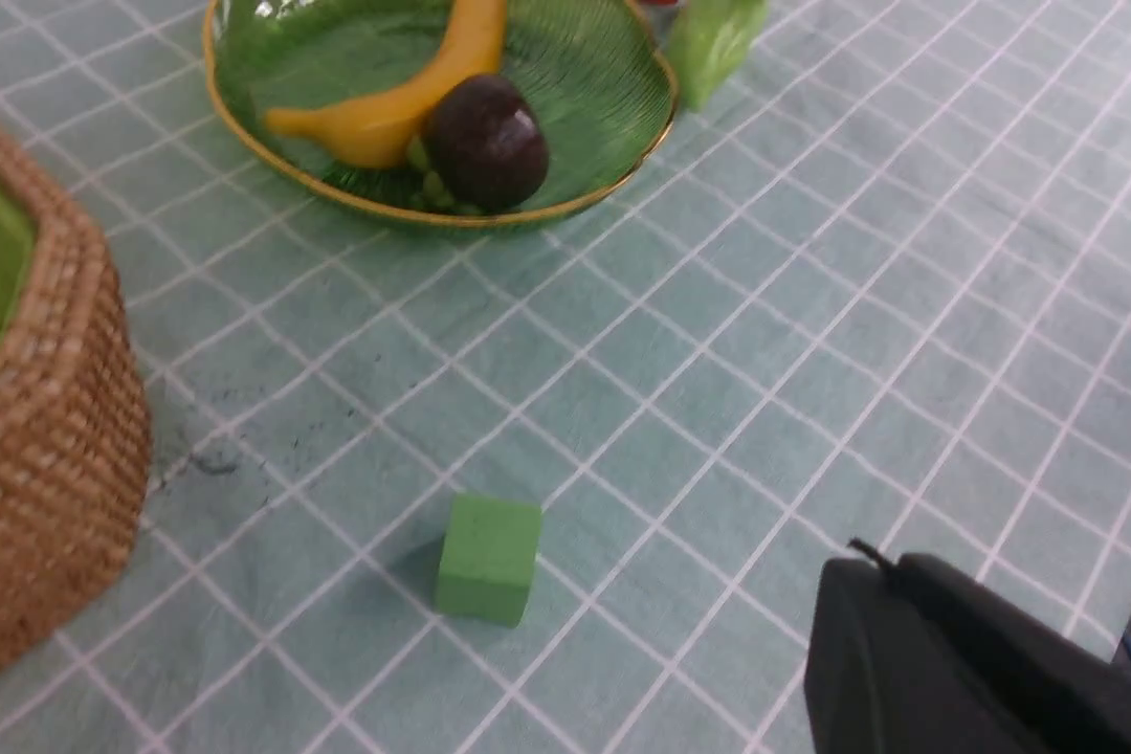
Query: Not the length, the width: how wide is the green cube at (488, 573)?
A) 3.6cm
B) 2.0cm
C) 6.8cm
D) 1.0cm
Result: A
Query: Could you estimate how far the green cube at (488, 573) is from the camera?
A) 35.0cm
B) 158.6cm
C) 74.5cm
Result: A
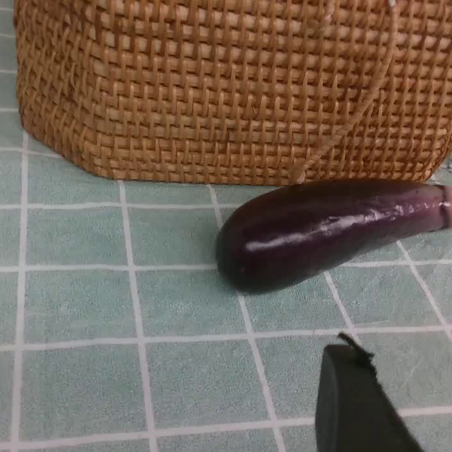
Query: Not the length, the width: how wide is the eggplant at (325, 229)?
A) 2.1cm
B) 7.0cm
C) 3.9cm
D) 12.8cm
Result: C
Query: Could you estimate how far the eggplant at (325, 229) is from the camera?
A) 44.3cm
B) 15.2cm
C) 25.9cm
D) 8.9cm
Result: C
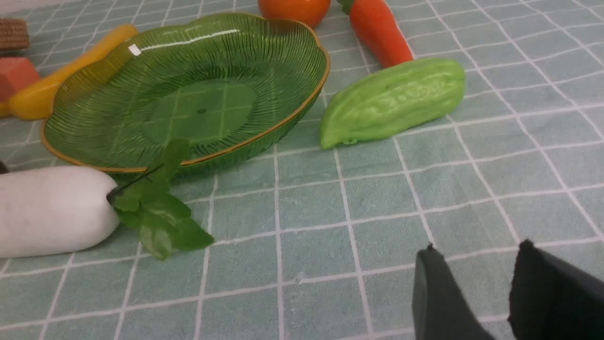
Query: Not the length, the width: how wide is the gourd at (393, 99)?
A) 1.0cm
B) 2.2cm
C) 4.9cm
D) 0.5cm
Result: C
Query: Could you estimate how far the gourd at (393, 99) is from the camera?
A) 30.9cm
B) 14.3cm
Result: A
